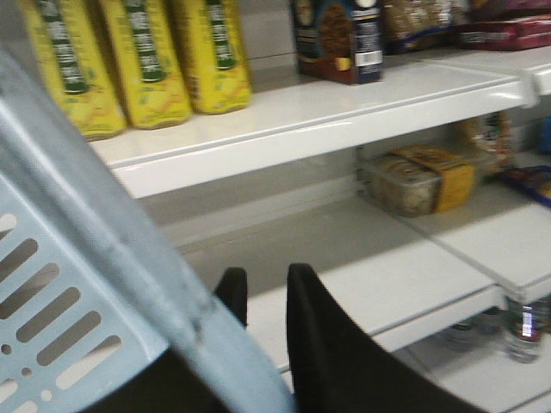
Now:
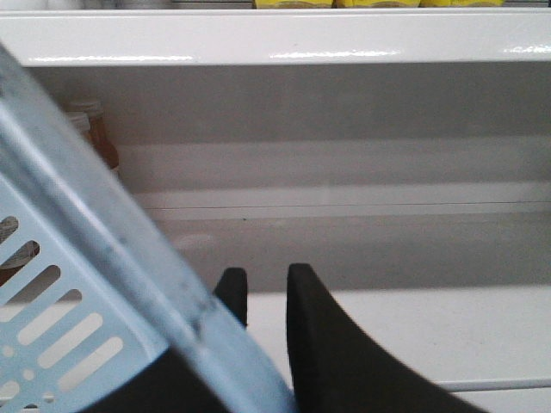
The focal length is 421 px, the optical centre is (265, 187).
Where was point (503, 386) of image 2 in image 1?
hidden
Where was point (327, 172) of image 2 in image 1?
[168, 211]
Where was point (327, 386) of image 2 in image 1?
on the gripper
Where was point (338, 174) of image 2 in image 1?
[178, 210]
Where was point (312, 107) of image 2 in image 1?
hidden
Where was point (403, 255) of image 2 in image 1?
hidden
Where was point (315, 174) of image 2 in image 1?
[158, 215]
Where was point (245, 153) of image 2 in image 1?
hidden
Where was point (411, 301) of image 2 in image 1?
hidden
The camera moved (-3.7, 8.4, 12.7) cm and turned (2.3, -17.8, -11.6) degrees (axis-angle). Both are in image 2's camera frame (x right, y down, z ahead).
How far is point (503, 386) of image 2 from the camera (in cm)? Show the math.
In image 1: hidden, so can't triangulate
Depth by eye ~ 35.3 cm
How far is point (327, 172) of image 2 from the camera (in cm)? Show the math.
In image 1: (168, 211)
Lens distortion: small
With the camera's turn undone = (168, 211) rotated by (-2.3, 17.8, 11.6) degrees = (295, 221)
Disparity in y = 221 - 172 = 49 px
Pixels from centre = 221 - 187 = 34 px
Depth = (focal length * move down - pixels from centre * move ahead) / disparity = (421 * 8.4 - 34 * 12.7) / 49 = (3536.4 - 431.8) / 49 = 3104.6 / 49 = 63.4 cm
